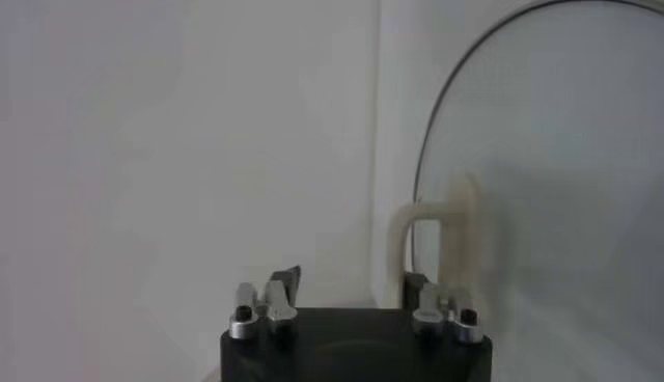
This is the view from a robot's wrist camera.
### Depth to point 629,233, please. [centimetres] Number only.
12.3

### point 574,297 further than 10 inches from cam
No

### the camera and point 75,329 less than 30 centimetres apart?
No

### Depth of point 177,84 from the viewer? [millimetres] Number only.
463

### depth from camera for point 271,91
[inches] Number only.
18.8

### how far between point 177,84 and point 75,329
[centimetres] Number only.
44.6

